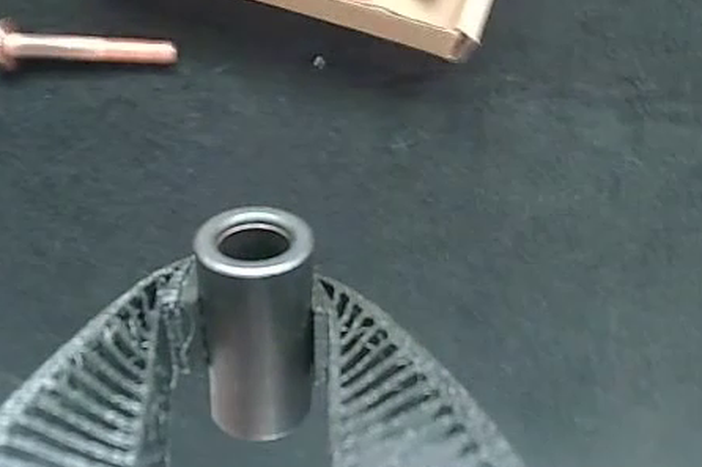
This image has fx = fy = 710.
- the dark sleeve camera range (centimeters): 11.8
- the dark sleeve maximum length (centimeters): 4.2
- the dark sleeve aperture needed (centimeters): 1.9
